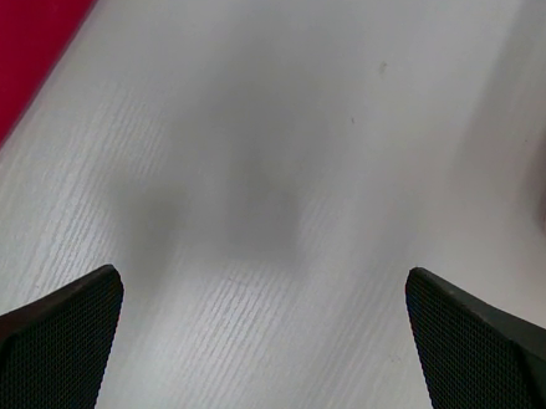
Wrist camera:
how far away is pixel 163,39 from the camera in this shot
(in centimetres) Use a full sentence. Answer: In camera coordinates, pixel 163,39 has a depth of 20.7 cm.
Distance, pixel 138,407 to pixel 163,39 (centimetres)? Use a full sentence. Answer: A straight line from pixel 138,407 to pixel 163,39 would be 16.7 cm long.
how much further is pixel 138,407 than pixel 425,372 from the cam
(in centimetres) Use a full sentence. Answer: How much farther pixel 138,407 is than pixel 425,372 from the camera: 9.2 cm.
